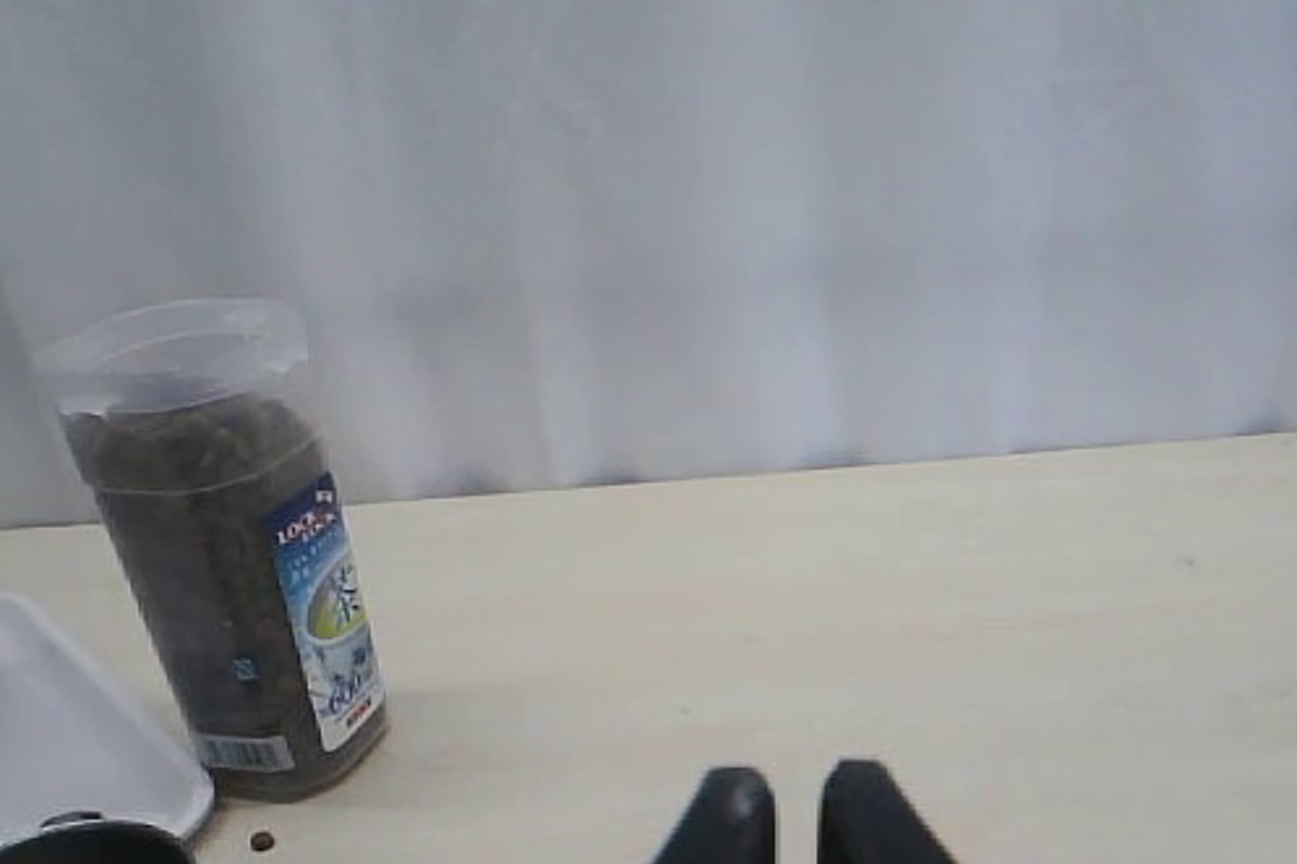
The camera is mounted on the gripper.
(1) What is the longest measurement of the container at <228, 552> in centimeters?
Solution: Around 18.3 cm, longest side.
